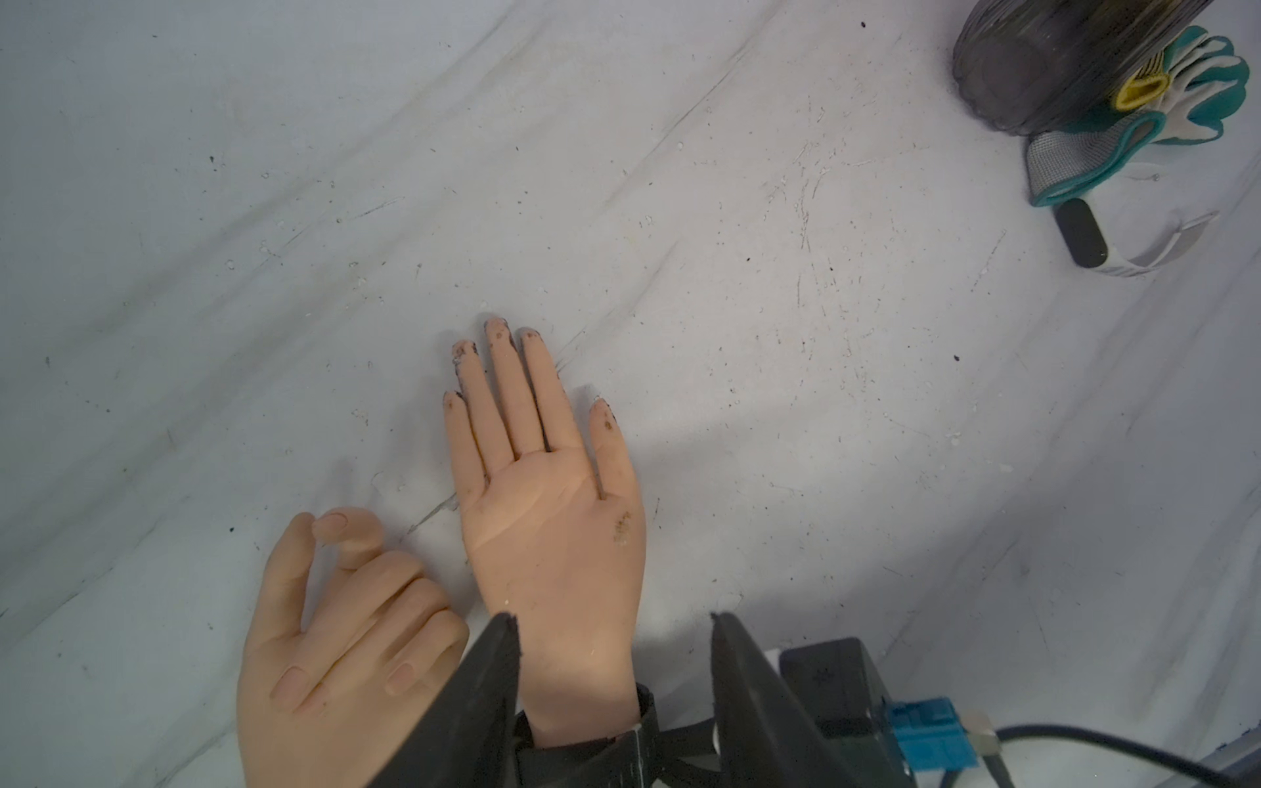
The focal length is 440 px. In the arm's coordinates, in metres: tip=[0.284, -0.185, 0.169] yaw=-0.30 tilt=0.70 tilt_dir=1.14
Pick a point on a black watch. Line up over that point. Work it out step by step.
Black watch: at (615, 762)
Spot straight below the gripper: (593, 563)
Gap right in the picture ≈ 0.009 m
Gap up in the picture ≈ -0.066 m
Picture right, in the arm's axes = (cos(yaw), sin(yaw)) = (cos(-0.30), sin(-0.30)) = (0.955, -0.296)
Picture up, in the arm's axes = (-sin(yaw), cos(yaw)) = (0.296, 0.955)
Move = gap right × picture right + gap up × picture up = 0.009 × (0.955, -0.296) + (-0.066) × (0.296, 0.955) = (-0.011, -0.066) m
Goal = tip + move = (0.284, -0.185) + (-0.011, -0.066) = (0.273, -0.251) m
Distance to move = √((-0.011)² + (-0.066)²) = 0.067 m
Lined up before the move (within 0.02 m)? 0.067 ≥ 0.02, so no
